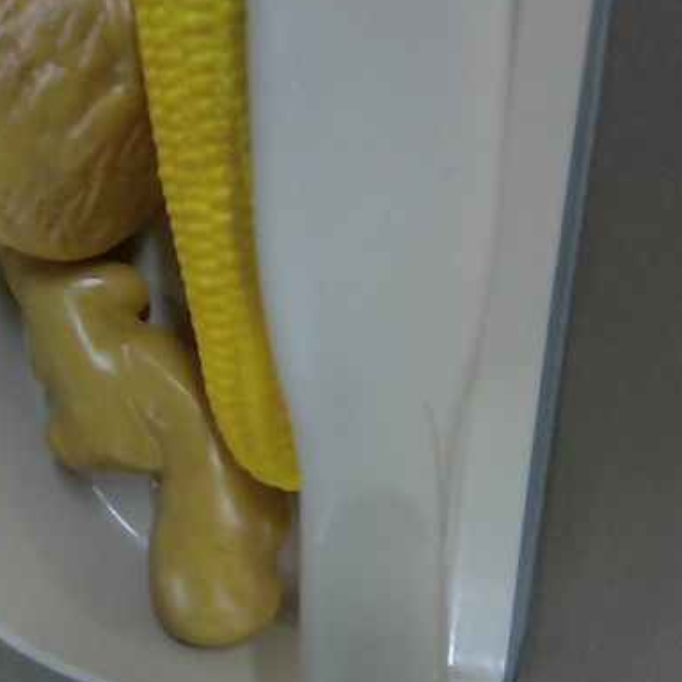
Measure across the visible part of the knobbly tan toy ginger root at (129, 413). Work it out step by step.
Real span ≈ 10.8 cm
Opposite edges: (31, 259), (265, 624)
Apparent span = √((265 − 31)² + (624 − 259)²) = 434 px
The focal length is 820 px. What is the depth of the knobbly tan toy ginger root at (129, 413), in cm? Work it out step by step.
Distance = focal length × real span ÷ apparent span = 820 × 10.8 ÷ 434 = 20.4 cm
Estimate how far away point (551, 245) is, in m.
0.204
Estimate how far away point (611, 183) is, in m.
0.198
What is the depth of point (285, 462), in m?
0.174
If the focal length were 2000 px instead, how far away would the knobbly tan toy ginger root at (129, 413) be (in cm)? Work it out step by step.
Distance = focal length × real span ÷ apparent span = 2000 × 10.8 ÷ 434 = 49.8 cm
